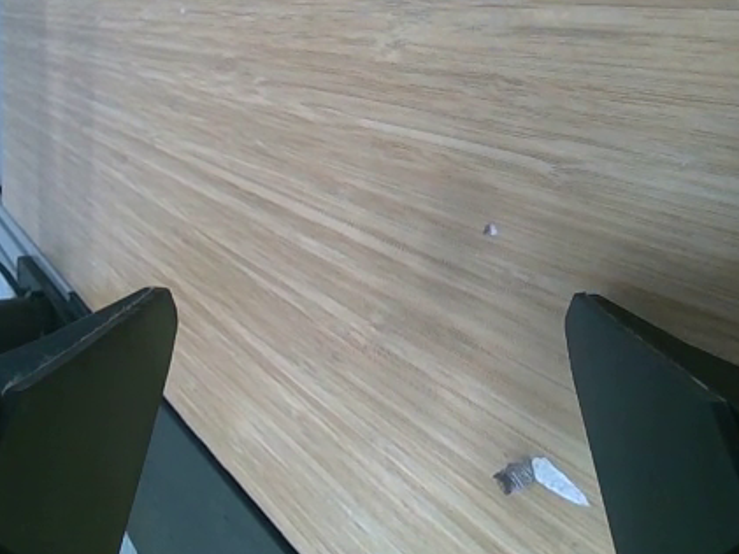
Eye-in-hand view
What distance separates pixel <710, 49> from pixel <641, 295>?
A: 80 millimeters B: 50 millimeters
B
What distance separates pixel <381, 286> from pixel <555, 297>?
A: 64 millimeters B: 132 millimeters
A
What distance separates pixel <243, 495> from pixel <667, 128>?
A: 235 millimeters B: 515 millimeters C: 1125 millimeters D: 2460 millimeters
A
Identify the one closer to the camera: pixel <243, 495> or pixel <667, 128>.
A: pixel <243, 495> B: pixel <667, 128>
B
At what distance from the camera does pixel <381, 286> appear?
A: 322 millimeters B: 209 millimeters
B
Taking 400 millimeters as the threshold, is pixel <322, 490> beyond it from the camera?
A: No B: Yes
A
